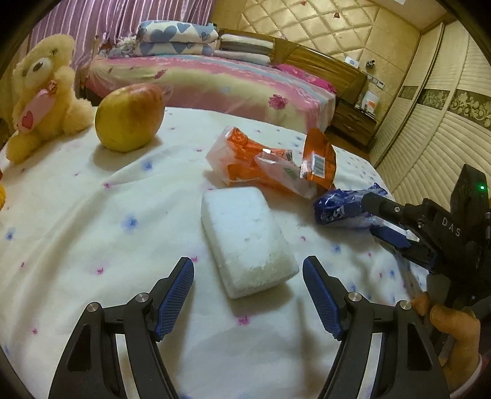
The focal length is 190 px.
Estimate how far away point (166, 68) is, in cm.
63.4
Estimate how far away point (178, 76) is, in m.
0.607
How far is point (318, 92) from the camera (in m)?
0.983
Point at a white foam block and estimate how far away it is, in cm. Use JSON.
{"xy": [254, 259], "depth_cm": 11.6}
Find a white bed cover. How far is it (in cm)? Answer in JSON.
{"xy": [96, 223], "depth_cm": 12.0}
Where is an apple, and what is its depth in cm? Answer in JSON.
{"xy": [130, 114], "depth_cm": 15.0}
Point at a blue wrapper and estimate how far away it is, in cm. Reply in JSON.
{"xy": [336, 205], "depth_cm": 17.0}
